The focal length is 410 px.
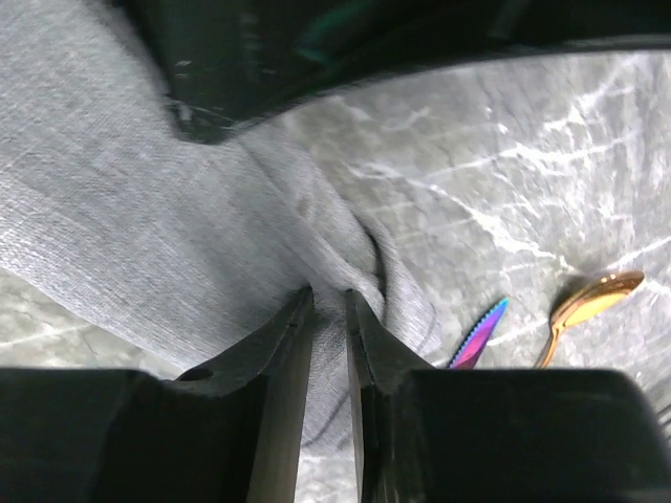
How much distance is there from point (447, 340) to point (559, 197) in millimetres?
89

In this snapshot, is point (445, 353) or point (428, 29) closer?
point (428, 29)

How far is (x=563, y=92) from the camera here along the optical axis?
0.170 metres

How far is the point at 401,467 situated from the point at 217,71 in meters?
0.084

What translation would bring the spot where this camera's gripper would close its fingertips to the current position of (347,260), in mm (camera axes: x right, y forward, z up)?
(7, 1, 14)

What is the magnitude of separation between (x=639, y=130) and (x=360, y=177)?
14.7 cm

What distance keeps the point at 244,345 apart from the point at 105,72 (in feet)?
0.237

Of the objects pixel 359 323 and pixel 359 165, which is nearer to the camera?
pixel 359 323

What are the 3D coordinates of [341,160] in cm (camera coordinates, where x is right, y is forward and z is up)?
(-0.1, 14.7, 3.1)

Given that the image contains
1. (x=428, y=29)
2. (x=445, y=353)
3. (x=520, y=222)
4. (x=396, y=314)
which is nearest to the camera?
(x=428, y=29)

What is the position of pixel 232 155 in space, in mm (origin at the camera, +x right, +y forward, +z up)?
(-33, 122, 28)

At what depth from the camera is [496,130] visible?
0.166 metres

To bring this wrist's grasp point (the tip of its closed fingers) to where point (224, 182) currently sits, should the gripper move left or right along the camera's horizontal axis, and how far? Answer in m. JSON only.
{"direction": "left", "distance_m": 0.030}

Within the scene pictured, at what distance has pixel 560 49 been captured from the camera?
61mm

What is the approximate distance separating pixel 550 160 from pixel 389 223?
8.3 cm

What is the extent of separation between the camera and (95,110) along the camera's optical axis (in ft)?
0.325

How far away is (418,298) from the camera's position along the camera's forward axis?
6.80 inches

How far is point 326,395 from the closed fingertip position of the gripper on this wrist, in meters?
0.041

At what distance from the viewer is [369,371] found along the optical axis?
0.255ft

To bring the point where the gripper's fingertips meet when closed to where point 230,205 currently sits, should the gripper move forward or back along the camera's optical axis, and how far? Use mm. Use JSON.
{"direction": "back", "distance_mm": 24}

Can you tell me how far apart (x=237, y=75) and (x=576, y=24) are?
0.208ft

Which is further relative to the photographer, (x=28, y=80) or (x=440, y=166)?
(x=440, y=166)

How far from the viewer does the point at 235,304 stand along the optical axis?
5.30 inches

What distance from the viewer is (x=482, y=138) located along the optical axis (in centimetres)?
16.5

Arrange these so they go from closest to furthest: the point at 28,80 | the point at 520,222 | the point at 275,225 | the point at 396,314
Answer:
the point at 28,80
the point at 275,225
the point at 396,314
the point at 520,222

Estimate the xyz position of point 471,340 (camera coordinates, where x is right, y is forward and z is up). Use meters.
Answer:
(0.067, 0.214, -0.047)

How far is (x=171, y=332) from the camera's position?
0.418ft
